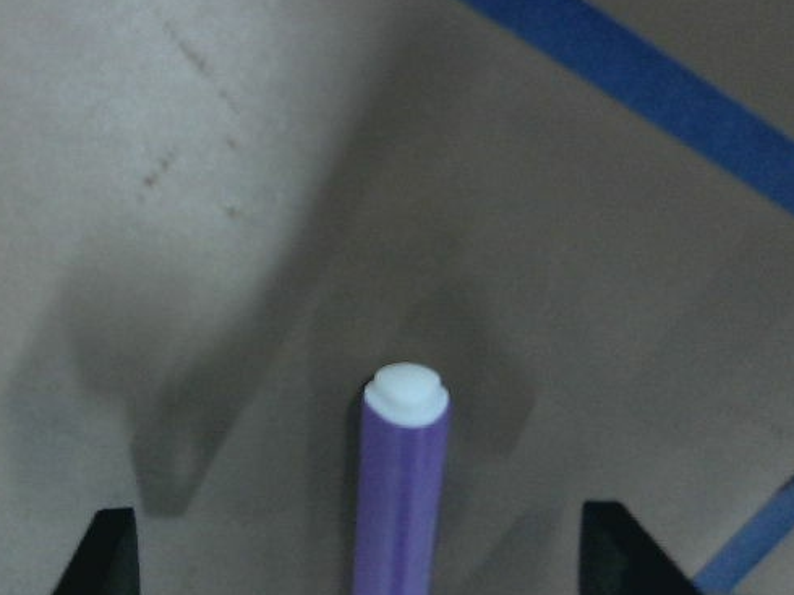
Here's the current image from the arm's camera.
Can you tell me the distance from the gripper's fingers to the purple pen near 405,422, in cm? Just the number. 3.8
